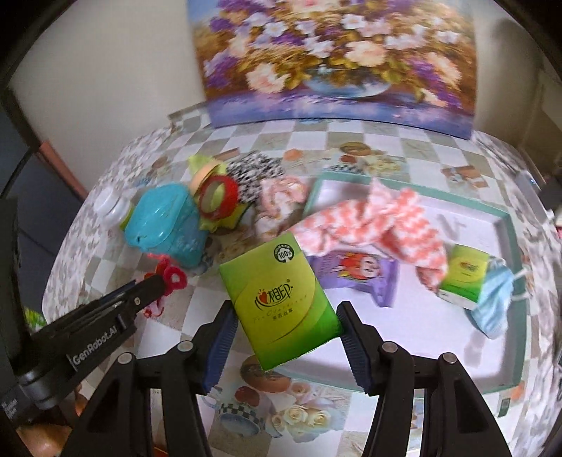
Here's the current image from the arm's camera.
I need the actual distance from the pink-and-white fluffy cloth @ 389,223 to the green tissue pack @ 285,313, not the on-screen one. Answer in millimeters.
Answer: 139
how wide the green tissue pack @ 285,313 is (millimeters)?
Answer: 45
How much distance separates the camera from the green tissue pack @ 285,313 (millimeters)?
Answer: 103
